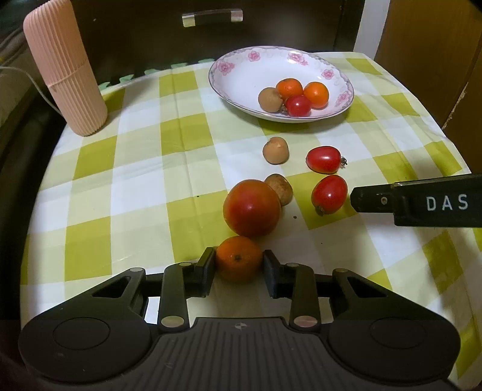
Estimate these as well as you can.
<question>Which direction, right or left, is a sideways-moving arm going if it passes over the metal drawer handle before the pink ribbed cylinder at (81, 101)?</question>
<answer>left</answer>
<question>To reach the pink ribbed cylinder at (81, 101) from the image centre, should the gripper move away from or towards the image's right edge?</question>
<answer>away from</answer>
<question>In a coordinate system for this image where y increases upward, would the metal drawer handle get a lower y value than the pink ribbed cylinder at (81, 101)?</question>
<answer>no</answer>
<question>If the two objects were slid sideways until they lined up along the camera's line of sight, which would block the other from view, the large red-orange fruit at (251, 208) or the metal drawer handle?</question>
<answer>the large red-orange fruit</answer>
